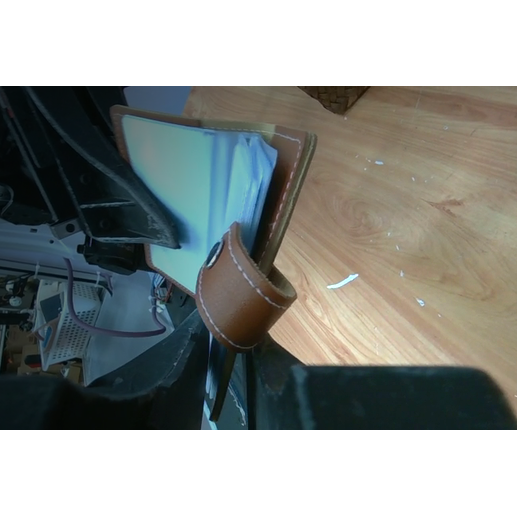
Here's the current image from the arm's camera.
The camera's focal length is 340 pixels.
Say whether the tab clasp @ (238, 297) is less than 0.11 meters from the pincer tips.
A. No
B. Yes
B.
